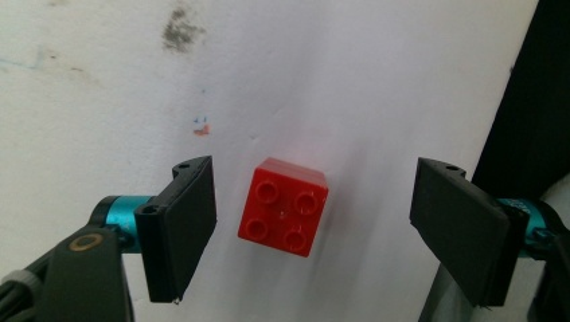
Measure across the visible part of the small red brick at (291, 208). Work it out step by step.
Real size ≈ 3.0 cm
Opposite edges: (248, 195), (320, 217)
Apparent size = √((320 − 248)² + (217 − 195)²) = 75 px
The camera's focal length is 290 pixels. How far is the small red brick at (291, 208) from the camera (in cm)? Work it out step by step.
Distance from the camera = focal length × real size ÷ apparent size = 290 × 3.0 ÷ 75 = 11.6 cm
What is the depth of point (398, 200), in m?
0.150
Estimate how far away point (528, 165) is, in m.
0.149
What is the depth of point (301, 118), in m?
0.150
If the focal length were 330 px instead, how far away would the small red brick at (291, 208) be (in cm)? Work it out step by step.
Distance from the camera = focal length × real size ÷ apparent size = 330 × 3.0 ÷ 75 = 13.2 cm
